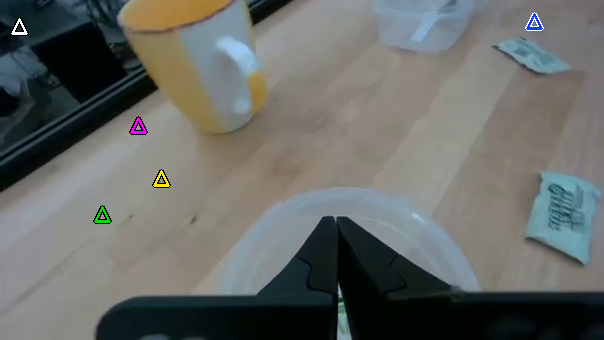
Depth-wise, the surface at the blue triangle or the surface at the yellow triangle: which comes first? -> the surface at the yellow triangle
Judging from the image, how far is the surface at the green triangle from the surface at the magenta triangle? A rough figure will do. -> 10 cm
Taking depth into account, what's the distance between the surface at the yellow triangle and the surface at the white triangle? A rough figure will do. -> 159 cm
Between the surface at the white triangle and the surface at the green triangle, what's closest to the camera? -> the surface at the green triangle
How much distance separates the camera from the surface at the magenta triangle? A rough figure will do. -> 29 cm
